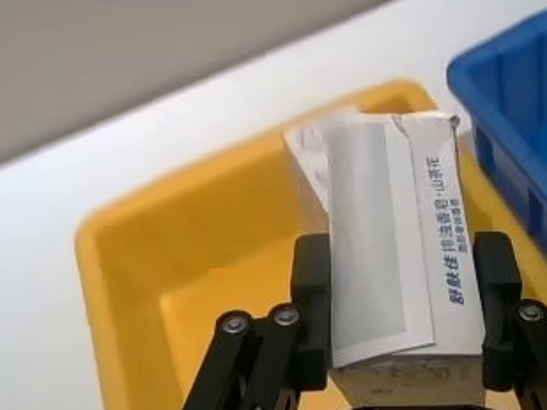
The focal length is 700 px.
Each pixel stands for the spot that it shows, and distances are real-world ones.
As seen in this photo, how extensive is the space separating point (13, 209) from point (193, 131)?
0.398ft

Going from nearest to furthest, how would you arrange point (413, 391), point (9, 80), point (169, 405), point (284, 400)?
point (284, 400) < point (413, 391) < point (169, 405) < point (9, 80)

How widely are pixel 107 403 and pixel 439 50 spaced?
29.5cm

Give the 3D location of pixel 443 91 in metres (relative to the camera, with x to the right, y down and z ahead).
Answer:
(0.107, -0.072, 0.426)

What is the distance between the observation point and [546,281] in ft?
0.839

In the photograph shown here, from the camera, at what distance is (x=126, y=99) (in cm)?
46.7

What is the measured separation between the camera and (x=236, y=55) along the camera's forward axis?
0.472 m

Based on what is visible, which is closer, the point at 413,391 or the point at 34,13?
the point at 413,391

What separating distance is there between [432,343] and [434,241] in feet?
0.082

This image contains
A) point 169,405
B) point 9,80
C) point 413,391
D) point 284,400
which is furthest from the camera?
point 9,80

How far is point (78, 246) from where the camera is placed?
0.340 meters

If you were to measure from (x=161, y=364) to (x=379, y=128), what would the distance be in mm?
214

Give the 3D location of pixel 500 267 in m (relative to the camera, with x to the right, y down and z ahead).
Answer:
(0.053, 0.015, 0.159)

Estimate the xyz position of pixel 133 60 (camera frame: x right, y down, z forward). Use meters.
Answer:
(-0.084, -0.089, 0.442)

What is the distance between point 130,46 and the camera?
0.431 metres

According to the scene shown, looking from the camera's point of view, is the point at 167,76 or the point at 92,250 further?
the point at 167,76

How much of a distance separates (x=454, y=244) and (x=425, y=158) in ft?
0.078

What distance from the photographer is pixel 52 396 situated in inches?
15.08

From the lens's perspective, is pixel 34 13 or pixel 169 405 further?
pixel 34 13

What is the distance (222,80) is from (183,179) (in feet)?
0.499

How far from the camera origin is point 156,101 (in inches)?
19.03

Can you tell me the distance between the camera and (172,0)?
0.415m

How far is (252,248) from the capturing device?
1.270ft
